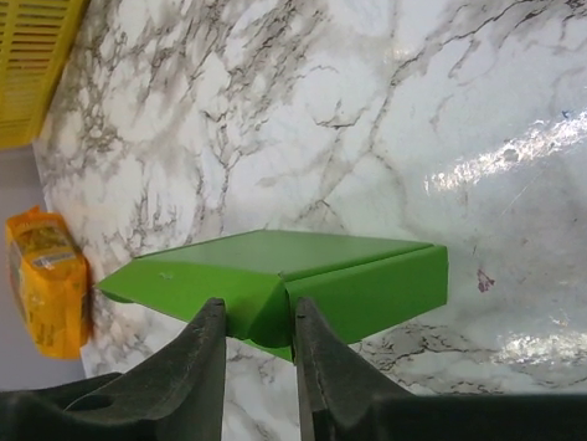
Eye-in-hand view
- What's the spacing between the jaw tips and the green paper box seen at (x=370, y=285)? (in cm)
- ~4.1 centimetres
